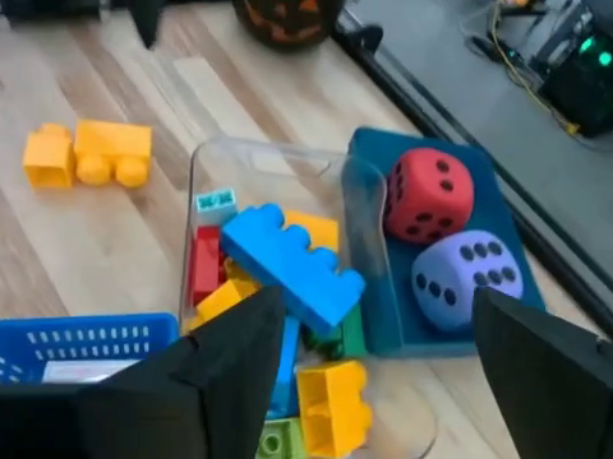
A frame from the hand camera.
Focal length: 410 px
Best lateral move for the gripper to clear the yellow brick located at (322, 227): right.
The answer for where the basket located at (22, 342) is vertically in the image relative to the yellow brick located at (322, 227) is down.
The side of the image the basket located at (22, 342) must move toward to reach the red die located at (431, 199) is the right.
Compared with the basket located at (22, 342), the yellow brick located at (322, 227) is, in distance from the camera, farther.
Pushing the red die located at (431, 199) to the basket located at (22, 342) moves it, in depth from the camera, closer
